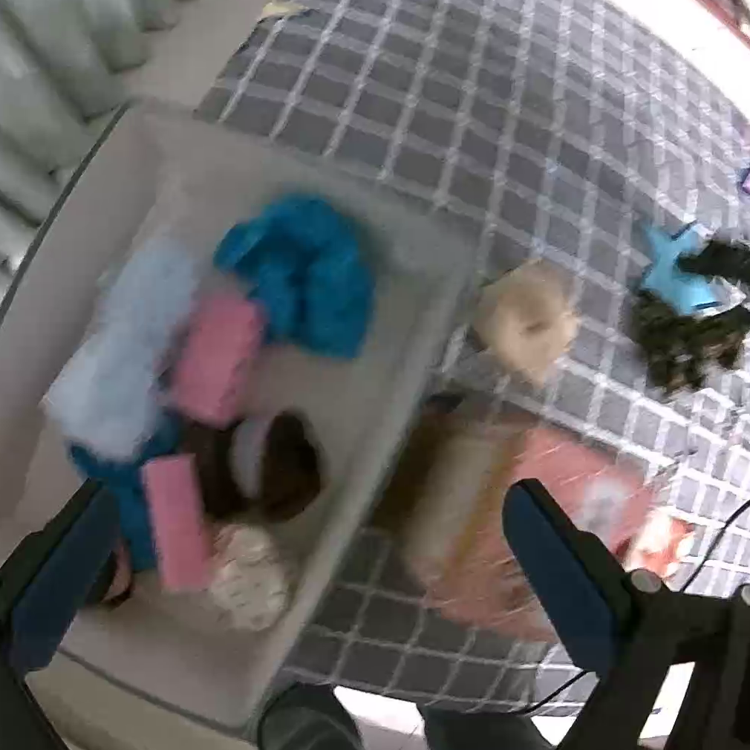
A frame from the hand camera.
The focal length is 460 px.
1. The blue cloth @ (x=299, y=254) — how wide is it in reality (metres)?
0.064 m.
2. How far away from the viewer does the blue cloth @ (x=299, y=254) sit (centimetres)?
24.4 cm.
